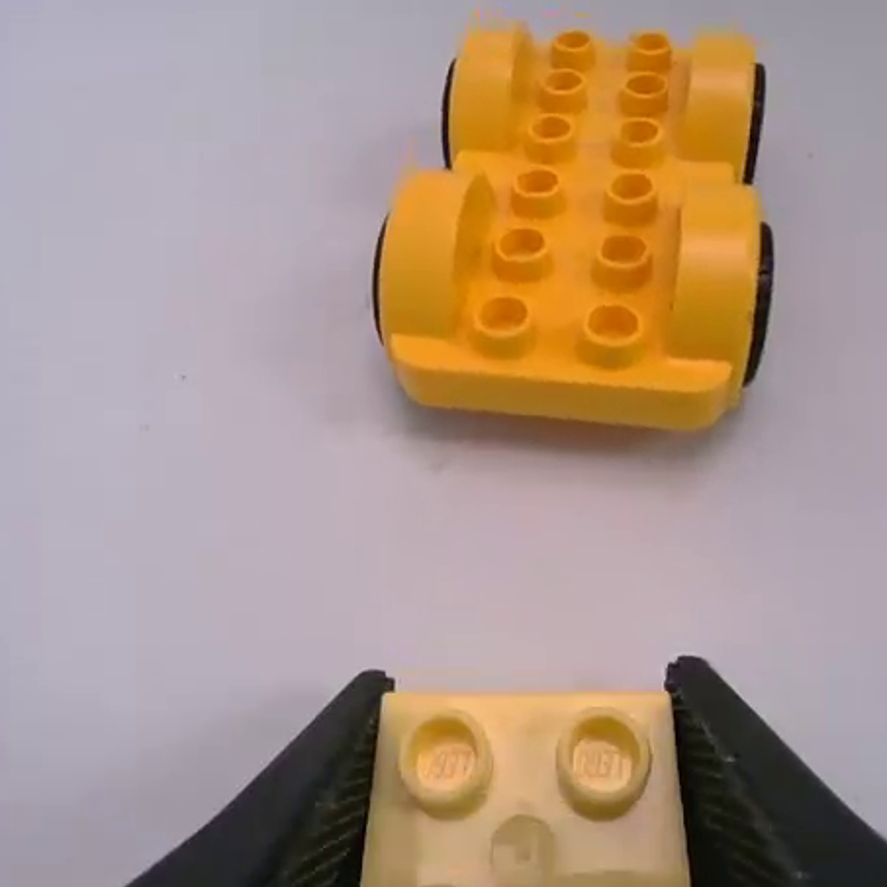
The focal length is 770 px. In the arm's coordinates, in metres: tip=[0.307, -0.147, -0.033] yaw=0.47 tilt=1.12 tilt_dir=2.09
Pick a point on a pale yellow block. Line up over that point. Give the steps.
Pale yellow block: pixel (523, 846)
Going straight down, the gripper lands at: (531, 709)
Error right in the image ≈ 0.000 m
Error up in the image ≈ -0.017 m
Image right, in the arm's axes = (cos(yaw), sin(yaw)) = (cos(0.47), sin(0.47)) = (0.892, 0.453)
Image up, in the arm's axes = (-sin(yaw), cos(yaw)) = (-0.453, 0.892)
Move = error right * image right + error up * image up = 0.000 * (0.892, 0.453) + (-0.017) * (-0.453, 0.892) = (0.008, -0.015) m
Target = tip + move = (0.307, -0.147) + (0.008, -0.015) = (0.315, -0.162) m
Distance to move = sqrt(0.008^2 + (-0.015)^2) = 0.017 m
Lined up already (within 0.02 m)? 0.017 < 0.02, so yes
